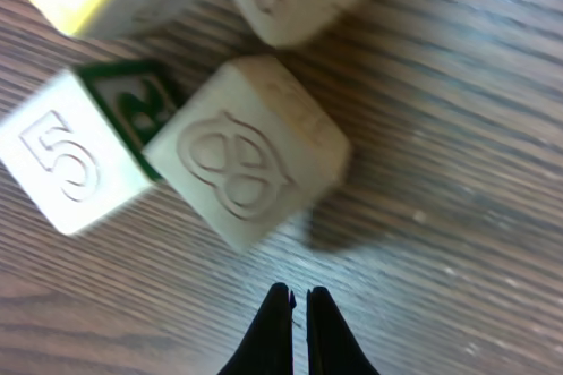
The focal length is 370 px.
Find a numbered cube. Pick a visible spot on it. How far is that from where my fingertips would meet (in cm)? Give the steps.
Where the fingertips would meet: at (308, 304), depth ≈ 9.5 cm
Numbered cube: at (248, 152), depth ≈ 7.1 cm
Forward = object depth − fingertip depth = 7.1 − 9.5 = -2.4 cm
Right of the fingertips ≈ -1.2 cm
Down from the fingertips ≈ -3.8 cm
Distance = √(forward² + right² + down²) = √((-2.4)² + (-1.2)² + (-3.8)²) = 4.7 cm
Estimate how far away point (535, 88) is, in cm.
8.7
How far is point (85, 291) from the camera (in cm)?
13.3
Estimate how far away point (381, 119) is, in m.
0.095
